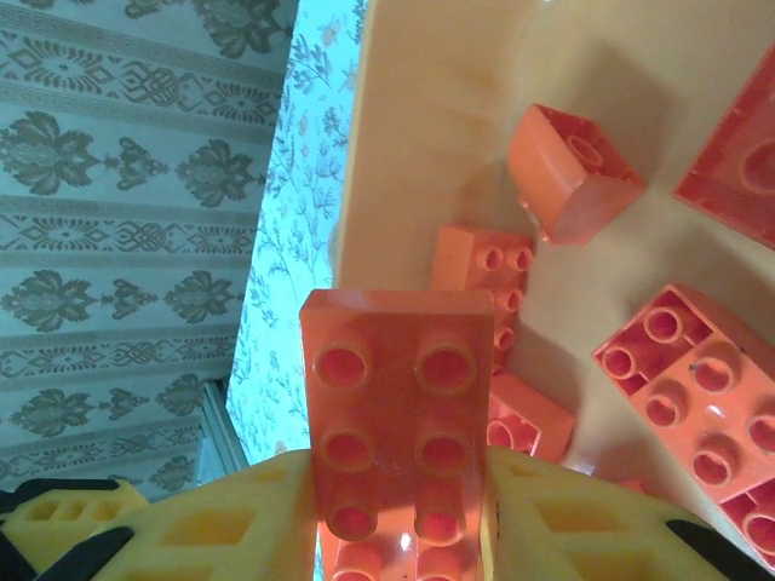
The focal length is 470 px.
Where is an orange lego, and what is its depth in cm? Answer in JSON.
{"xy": [572, 176], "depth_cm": 13.3}
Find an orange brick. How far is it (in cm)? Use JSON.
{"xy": [528, 424], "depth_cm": 15.8}
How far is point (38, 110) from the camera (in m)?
0.361
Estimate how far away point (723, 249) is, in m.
0.129
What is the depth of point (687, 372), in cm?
11.9
